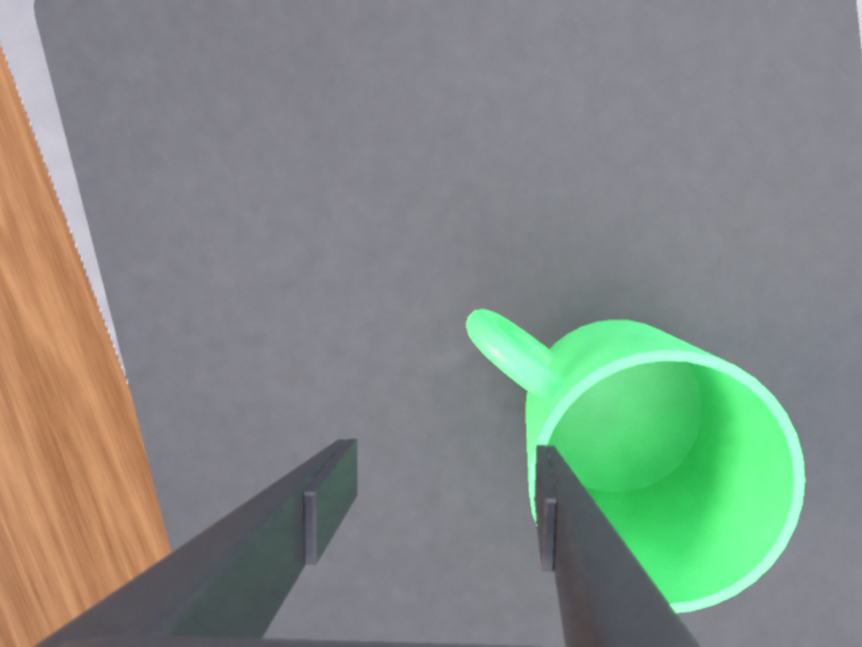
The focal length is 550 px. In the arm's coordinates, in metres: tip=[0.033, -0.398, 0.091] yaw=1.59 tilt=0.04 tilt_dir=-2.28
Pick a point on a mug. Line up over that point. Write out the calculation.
Mug: pixel (661, 448)
Spot straight below the gripper: (479, 375)
Gap right in the image ≈ 0.082 m
Gap up in the image ≈ -0.030 m
Image right, in the arm's axes = (cos(yaw), sin(yaw)) = (cos(1.59), sin(1.59)) = (-0.019, 1.000)
Image up, in the arm's axes = (-sin(yaw), cos(yaw)) = (-1.000, -0.019)
Move = gap right × image right + gap up × image up = 0.082 × (-0.019, 1.000) + (-0.030) × (-1.000, -0.019) = (0.028, 0.083) m
Target = tip + move = (0.033, -0.398) + (0.028, 0.083) = (0.061, -0.315) m
Distance to move = √(0.028² + 0.083²) = 0.088 m
Lined up before the move (within 0.02 m)? 0.088 ≥ 0.02, so no
